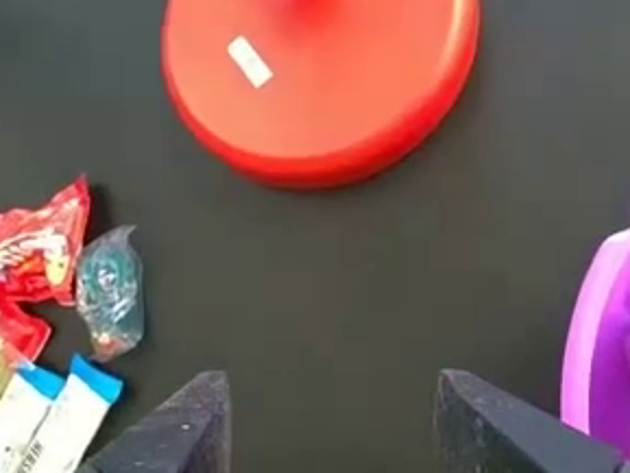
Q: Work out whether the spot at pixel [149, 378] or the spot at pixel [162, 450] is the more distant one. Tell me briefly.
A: It's the spot at pixel [149, 378].
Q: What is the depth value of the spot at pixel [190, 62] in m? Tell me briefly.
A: 0.34 m.
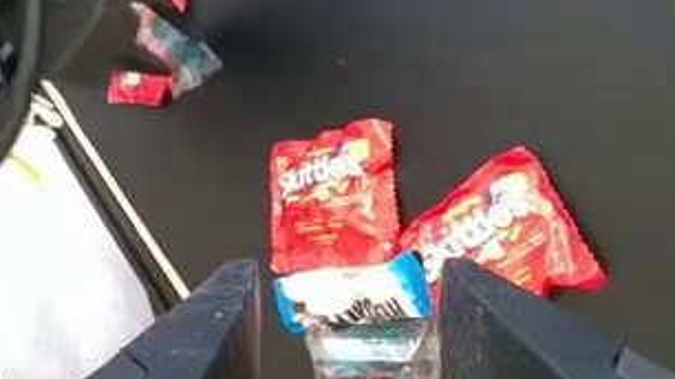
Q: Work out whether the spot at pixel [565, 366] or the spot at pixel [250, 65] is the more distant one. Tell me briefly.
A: It's the spot at pixel [250, 65].
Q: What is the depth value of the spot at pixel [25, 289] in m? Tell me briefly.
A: 2.07 m.
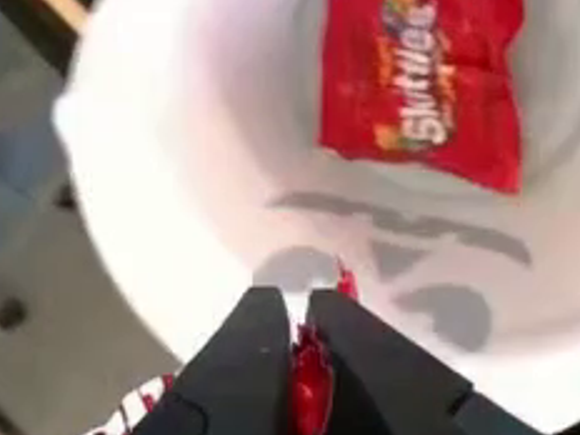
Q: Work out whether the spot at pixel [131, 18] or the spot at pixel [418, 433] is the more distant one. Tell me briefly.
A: It's the spot at pixel [131, 18].
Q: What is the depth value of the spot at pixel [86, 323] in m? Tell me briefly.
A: 1.66 m.
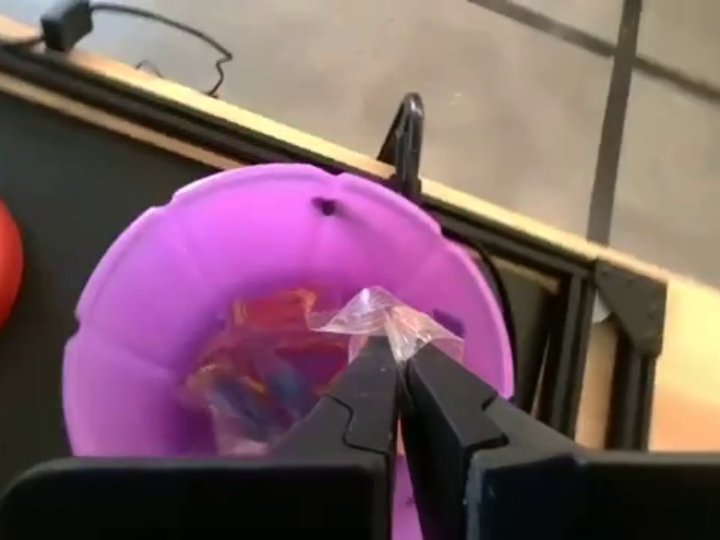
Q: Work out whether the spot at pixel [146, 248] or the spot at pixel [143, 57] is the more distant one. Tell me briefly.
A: It's the spot at pixel [143, 57].
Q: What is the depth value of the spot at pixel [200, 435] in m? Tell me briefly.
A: 0.28 m.
